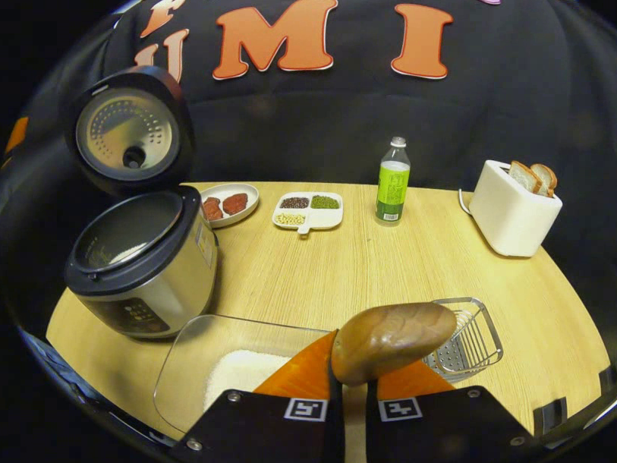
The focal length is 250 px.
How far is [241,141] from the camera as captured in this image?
28.09 inches

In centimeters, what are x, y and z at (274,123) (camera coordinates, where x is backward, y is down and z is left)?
(-65.8, -36.0, 11.3)

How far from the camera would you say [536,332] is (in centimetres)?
22.1

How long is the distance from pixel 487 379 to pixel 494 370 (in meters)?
0.02

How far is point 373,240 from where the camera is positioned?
0.48 m

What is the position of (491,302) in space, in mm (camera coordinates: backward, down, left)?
(-299, 136, -290)

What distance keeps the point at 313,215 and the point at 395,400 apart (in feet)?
1.63

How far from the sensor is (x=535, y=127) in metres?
0.46

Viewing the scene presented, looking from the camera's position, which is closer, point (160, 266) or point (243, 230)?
point (160, 266)

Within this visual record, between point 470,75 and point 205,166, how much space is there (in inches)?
36.07

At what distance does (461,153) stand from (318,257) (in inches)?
22.57

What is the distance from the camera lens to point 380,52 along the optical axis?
463 millimetres

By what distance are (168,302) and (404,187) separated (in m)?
0.47

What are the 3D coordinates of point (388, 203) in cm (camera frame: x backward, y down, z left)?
(-47.9, -6.5, -16.4)

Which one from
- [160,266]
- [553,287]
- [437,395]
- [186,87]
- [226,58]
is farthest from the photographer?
[186,87]

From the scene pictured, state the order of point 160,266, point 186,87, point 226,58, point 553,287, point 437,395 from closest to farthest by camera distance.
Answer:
point 437,395 < point 160,266 < point 553,287 < point 226,58 < point 186,87

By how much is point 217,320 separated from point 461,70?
82.6cm

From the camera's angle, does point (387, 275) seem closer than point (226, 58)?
Yes

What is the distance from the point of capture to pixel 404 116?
22.72 inches

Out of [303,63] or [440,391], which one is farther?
[303,63]

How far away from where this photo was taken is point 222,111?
2.125ft

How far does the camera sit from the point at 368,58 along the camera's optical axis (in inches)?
18.93

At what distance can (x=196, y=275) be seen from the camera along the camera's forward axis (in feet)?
0.97
